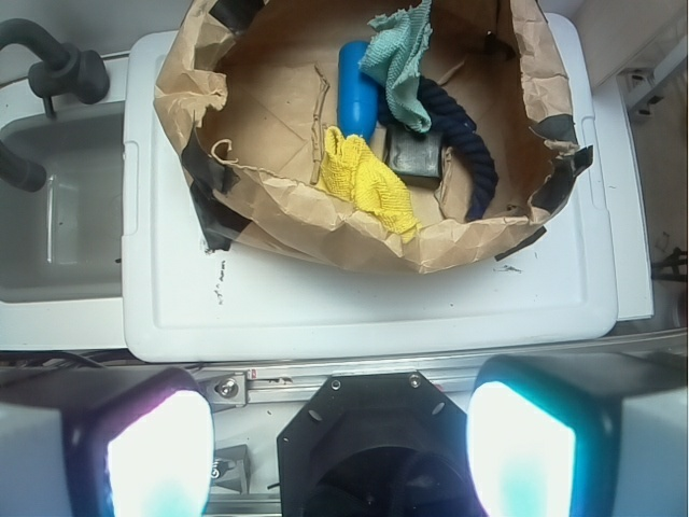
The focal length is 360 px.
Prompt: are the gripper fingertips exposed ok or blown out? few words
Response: Blown out, glowing white

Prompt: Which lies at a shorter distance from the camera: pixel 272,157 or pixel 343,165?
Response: Pixel 343,165

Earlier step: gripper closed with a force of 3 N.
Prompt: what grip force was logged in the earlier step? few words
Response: 3 N

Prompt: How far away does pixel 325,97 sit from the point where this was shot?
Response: 0.298 metres

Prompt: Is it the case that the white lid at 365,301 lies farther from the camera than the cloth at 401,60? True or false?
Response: True

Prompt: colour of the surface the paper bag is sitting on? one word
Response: White

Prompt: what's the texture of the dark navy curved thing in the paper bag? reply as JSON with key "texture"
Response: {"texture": "twisted rope"}

